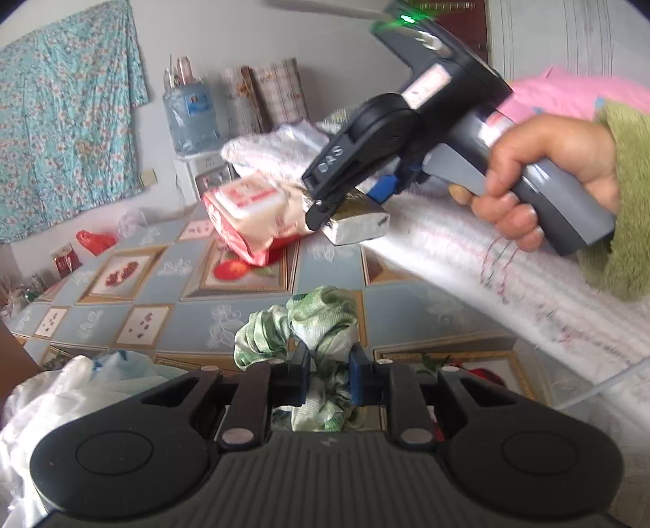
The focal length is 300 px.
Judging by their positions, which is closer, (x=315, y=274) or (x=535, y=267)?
(x=535, y=267)

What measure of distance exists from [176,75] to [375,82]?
1.587m

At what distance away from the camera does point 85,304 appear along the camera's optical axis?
13.14 inches

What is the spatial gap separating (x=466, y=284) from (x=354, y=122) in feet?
0.620

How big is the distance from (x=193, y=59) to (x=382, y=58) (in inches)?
60.65

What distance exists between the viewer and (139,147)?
53.34 inches

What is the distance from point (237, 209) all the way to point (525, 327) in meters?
0.343

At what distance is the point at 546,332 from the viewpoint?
20.8 centimetres

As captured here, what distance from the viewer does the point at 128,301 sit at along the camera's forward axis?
32.7cm

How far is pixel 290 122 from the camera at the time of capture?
166.9cm

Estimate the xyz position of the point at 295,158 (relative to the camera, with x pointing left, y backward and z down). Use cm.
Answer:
(4.8, -42.6, -17.6)

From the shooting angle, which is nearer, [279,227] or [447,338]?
[447,338]

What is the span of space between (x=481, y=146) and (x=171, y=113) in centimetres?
160.1

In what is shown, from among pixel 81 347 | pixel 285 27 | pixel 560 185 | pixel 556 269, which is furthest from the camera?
pixel 285 27

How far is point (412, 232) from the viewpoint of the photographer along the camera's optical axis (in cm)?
31.6

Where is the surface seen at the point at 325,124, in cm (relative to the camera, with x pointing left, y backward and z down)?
(0.6, -63.2, -34.7)

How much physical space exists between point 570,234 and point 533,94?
0.520 m

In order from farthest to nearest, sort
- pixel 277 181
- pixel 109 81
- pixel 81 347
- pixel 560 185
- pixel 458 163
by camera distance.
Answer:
pixel 109 81 > pixel 277 181 > pixel 81 347 > pixel 458 163 > pixel 560 185

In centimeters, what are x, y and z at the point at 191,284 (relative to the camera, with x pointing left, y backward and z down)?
(16.4, -34.1, 0.8)

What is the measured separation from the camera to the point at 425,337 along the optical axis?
0.243 meters

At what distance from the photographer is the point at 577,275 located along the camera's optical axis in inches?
8.33

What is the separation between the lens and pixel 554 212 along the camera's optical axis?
15.4 cm
